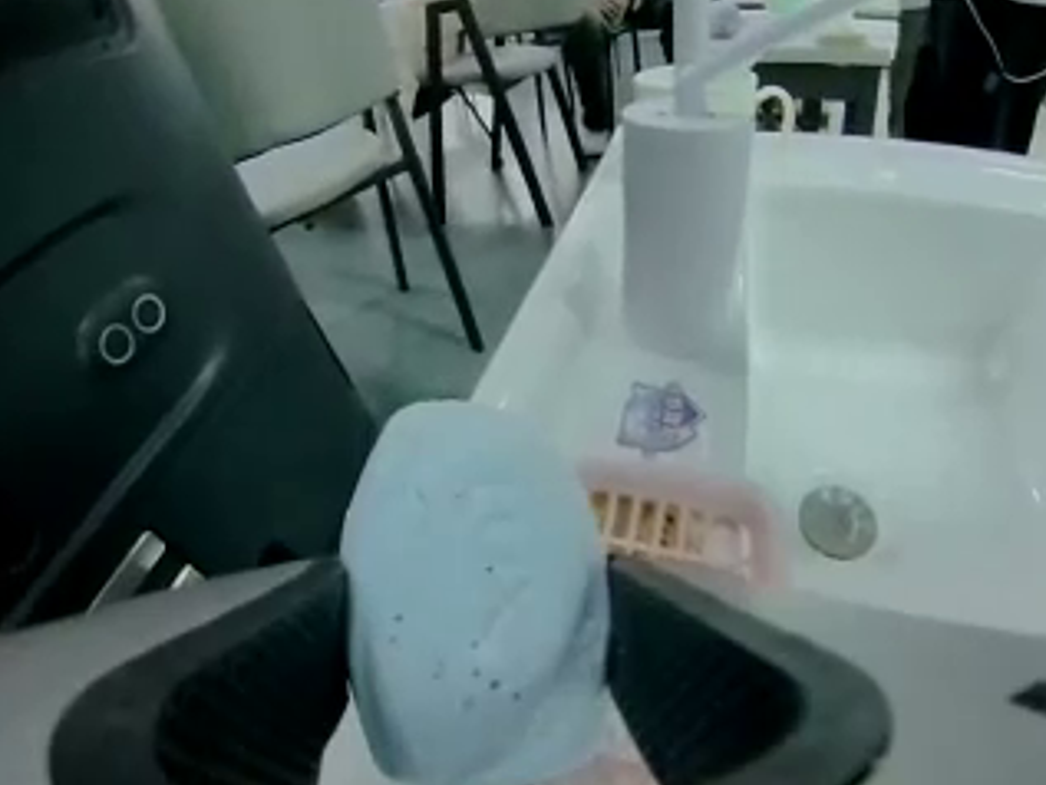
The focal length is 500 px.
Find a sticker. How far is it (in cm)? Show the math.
Position in the image: (661, 420)
Edge pixels: (624, 407), (699, 432)
Span in the image = sqrt((699 - 624)^2 + (432 - 407)^2) = 79 px
Physical span: about 3.4 cm
Distance from the camera = focal length * physical span / span in the image = 500 * 3.4 / 79 = 21.5 cm
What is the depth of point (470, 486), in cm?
11.2
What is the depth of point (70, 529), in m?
0.189
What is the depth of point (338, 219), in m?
1.624
